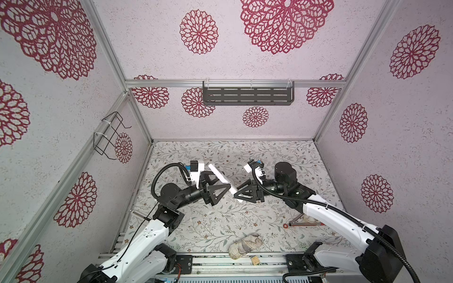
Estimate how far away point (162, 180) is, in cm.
103.2
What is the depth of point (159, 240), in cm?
54.1
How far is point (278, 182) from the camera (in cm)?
60.9
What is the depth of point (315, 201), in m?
0.53
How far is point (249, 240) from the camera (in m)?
0.78
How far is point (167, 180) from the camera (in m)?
1.03
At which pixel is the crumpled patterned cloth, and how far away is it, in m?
(249, 242), 0.778 m
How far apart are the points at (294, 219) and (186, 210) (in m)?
0.55
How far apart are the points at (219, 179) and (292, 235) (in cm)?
49.4
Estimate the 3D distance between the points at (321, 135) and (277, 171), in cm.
82.6
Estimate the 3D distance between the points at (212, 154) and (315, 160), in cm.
66.9
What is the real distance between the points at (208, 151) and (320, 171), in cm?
70.9
